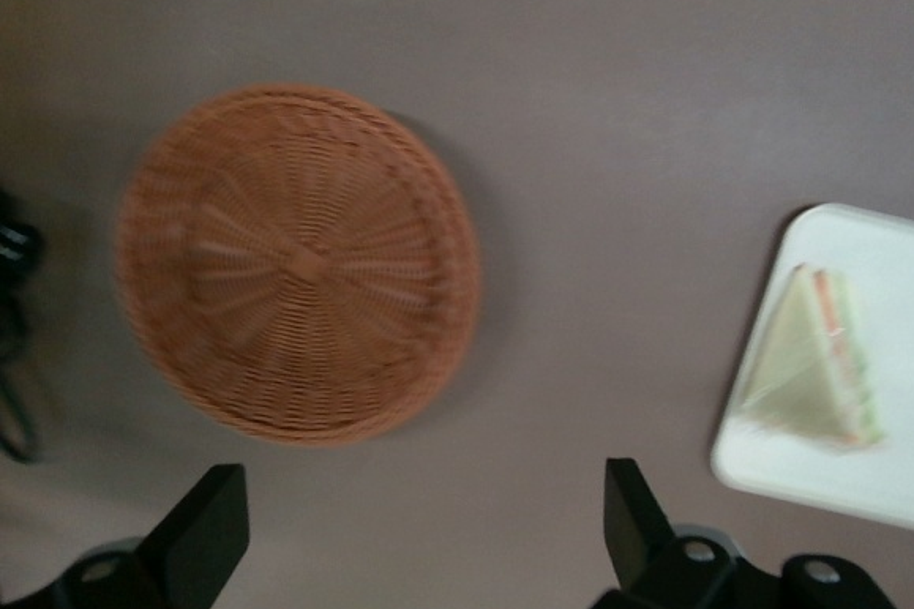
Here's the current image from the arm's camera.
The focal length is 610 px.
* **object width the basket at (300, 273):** 28.7 cm
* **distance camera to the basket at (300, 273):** 52.8 cm
